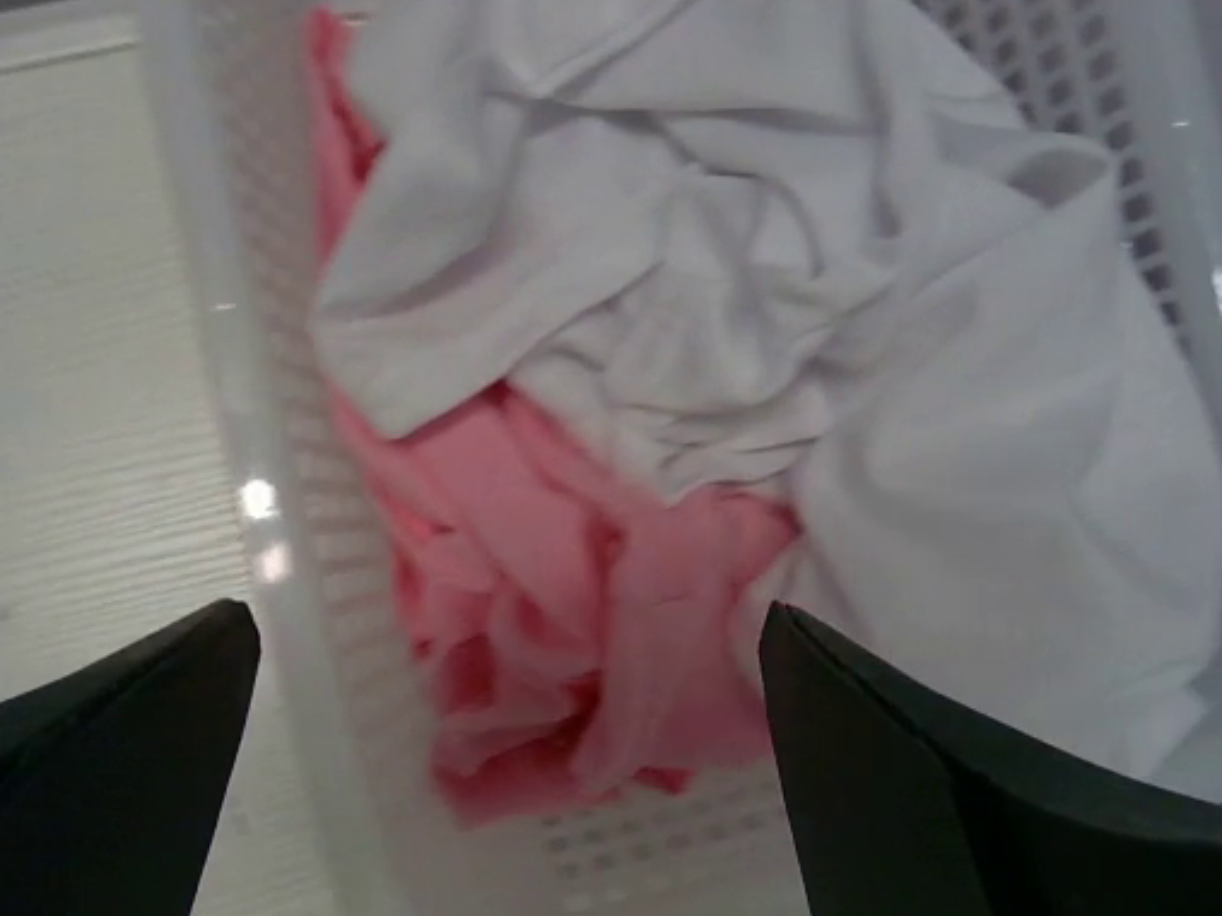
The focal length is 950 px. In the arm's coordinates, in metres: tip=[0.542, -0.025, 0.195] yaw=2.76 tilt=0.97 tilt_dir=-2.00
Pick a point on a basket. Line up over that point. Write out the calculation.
Basket: pixel (649, 890)
Going straight down, the gripper lands at: (491, 615)
Gap right in the image ≈ 0.041 m
Gap up in the image ≈ -0.069 m
Image right, in the arm's axes = (cos(yaw), sin(yaw)) = (cos(2.76), sin(2.76)) = (-0.928, 0.372)
Image up, in the arm's axes = (-sin(yaw), cos(yaw)) = (-0.372, -0.928)
Move = gap right × image right + gap up × image up = 0.041 × (-0.928, 0.372) + (-0.069) × (-0.372, -0.928) = (-0.012, 0.079) m
Target = tip + move = (0.542, -0.025) + (-0.012, 0.079) = (0.530, 0.054) m
Distance to move = √((-0.012)² + 0.079²) = 0.080 m
Lined up already (within 0.02 m)? 0.080 ≥ 0.02, so no
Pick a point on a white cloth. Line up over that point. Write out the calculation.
White cloth: pixel (697, 191)
Going straight down, the gripper lands at: (491, 615)
Gap right in the image ≈ 0.052 m
Gap up in the image ≈ 0.114 m
Image right, in the arm's axes = (cos(yaw), sin(yaw)) = (cos(2.76), sin(2.76)) = (-0.928, 0.372)
Image up, in the arm's axes = (-sin(yaw), cos(yaw)) = (-0.372, -0.928)
Move = gap right × image right + gap up × image up = 0.052 × (-0.928, 0.372) + 0.114 × (-0.372, -0.928) = (-0.091, -0.086) m
Target = tip + move = (0.542, -0.025) + (-0.091, -0.086) = (0.451, -0.111) m
Distance to move = √((-0.091)² + (-0.086)²) = 0.125 m
Lined up already (within 0.02 m)? 0.125 ≥ 0.02, so no
